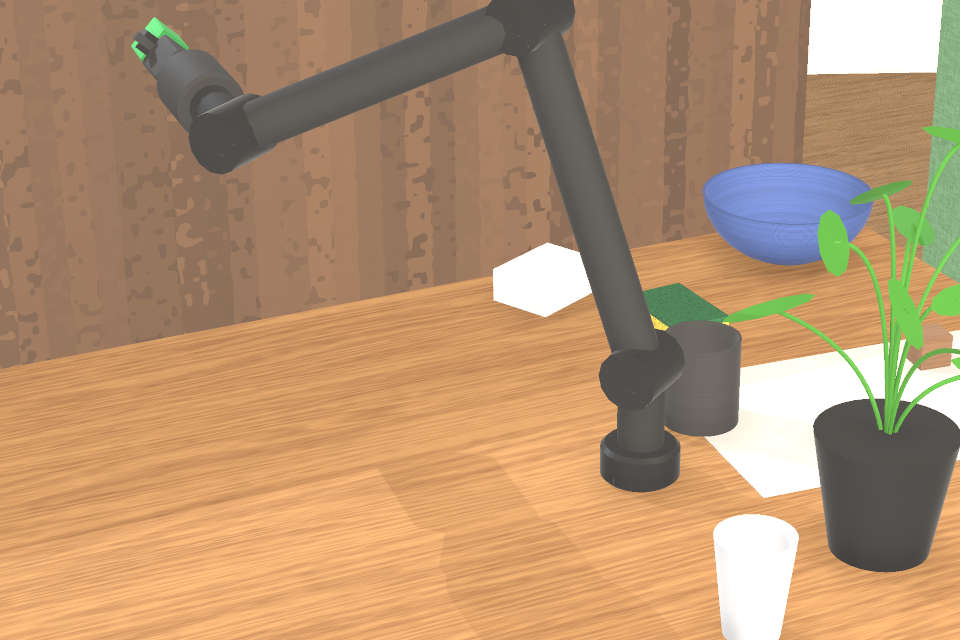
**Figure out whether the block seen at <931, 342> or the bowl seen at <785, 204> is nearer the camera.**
The block, it seems.

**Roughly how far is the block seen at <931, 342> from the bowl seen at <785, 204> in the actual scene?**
Roughly 0.40 m.

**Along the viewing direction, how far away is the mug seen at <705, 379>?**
It's 2.07 m away.

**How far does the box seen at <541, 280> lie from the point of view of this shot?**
Approximately 2.35 m.

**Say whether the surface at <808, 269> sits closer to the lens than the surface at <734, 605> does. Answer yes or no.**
No.

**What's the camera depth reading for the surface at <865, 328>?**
About 2.32 m from the camera.

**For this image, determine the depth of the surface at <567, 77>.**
About 1.90 m from the camera.

